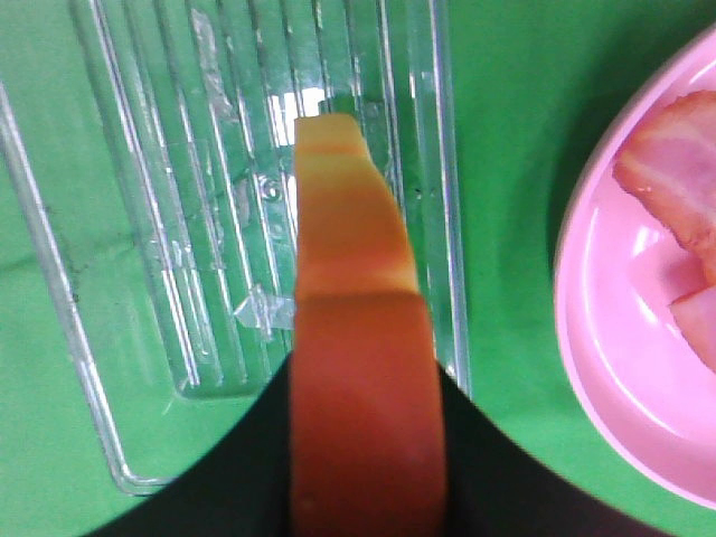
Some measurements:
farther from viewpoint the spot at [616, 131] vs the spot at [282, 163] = spot at [282, 163]
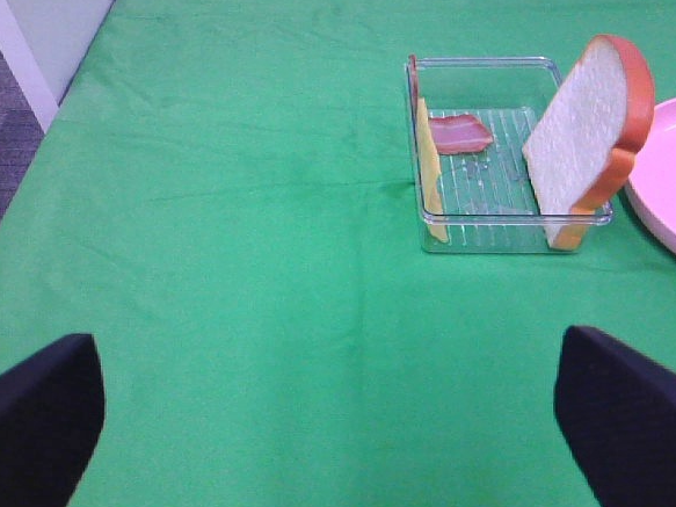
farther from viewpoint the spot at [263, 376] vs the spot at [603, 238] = spot at [603, 238]
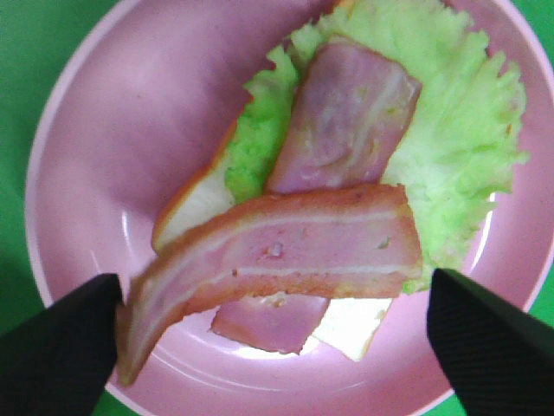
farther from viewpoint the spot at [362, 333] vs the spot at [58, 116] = spot at [362, 333]
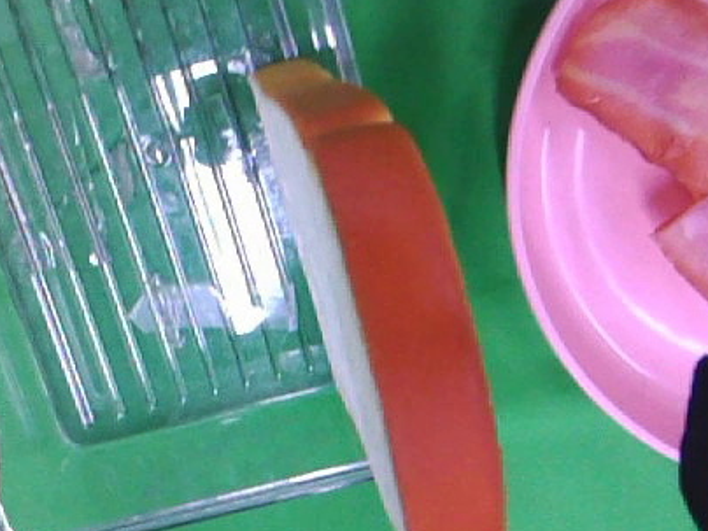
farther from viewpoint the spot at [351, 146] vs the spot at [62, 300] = spot at [62, 300]
